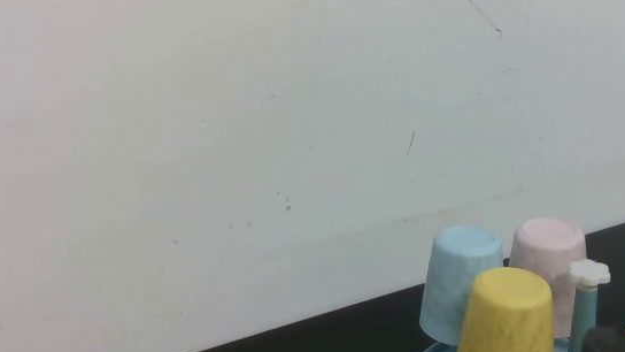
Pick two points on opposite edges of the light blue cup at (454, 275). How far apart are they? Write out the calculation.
Physical size ≈ 10.2 cm
Endpoints: (424, 330), (481, 229)
Size in pixels = sqrt((481 - 424)^2 + (330 - 229)^2) = 116 px
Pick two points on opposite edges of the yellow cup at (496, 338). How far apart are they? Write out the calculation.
Physical size ≈ 6.0 cm
Endpoints: (461, 338), (552, 338)
Size in pixels = 552 - 461 = 91 px
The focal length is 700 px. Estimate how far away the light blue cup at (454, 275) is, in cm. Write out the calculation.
Depth = focal length * physical size / size in pixels = 700 * 10.2 / 116 = 61.6 cm
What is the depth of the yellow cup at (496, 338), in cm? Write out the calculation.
Depth = focal length * physical size / size in pixels = 700 * 6.0 / 91 = 46.2 cm
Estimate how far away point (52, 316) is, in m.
0.609
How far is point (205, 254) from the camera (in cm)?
66.2
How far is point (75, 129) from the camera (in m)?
0.566
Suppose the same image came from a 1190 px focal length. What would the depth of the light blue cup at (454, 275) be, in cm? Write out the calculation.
Depth = focal length * physical size / size in pixels = 1190 * 10.2 / 116 = 104.6 cm
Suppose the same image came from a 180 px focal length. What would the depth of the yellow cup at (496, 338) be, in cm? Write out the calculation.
Depth = focal length * physical size / size in pixels = 180 * 6.0 / 91 = 11.9 cm
